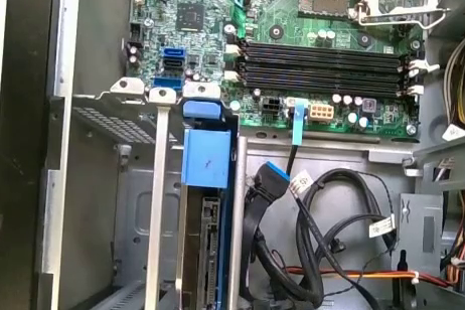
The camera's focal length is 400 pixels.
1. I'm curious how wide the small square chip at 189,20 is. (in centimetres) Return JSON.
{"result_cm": 2.2}
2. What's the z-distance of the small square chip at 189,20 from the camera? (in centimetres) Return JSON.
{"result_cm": 32.7}
